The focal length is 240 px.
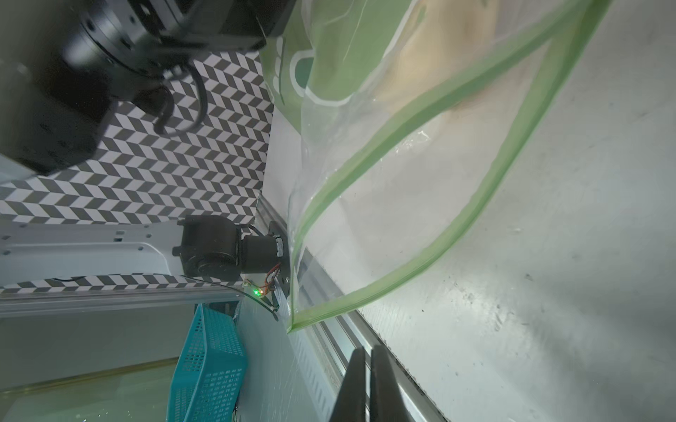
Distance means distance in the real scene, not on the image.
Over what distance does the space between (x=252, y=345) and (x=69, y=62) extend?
0.478 metres

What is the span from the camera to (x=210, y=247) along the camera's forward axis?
0.323m

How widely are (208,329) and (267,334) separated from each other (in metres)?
0.238

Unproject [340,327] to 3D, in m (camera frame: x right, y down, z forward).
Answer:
(-0.008, 0.107, 0.246)

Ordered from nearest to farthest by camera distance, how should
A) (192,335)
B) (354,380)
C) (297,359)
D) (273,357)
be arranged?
1. (354,380)
2. (297,359)
3. (273,357)
4. (192,335)

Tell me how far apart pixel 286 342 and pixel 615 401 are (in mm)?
343

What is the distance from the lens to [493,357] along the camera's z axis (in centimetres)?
12.2

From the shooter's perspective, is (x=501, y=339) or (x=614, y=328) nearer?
(x=614, y=328)

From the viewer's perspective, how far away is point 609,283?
9.0cm

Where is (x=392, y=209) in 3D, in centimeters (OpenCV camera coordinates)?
(3.5, -0.6, 18.7)

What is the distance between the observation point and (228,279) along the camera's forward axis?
366 millimetres

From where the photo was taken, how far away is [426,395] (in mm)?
155

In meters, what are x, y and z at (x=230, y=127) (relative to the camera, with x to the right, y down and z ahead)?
(-0.286, -0.204, 0.572)

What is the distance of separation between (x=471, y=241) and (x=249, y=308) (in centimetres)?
52.4

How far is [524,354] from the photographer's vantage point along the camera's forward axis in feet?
0.363

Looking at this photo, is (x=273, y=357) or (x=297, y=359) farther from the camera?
(x=273, y=357)

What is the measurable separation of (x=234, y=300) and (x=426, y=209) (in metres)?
0.647

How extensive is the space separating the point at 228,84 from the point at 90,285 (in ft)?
1.688

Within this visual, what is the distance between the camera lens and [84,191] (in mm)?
478

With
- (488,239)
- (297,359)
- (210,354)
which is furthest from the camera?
(210,354)

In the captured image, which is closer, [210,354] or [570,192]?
[570,192]

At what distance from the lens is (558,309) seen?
0.102m

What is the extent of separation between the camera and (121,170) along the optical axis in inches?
19.58
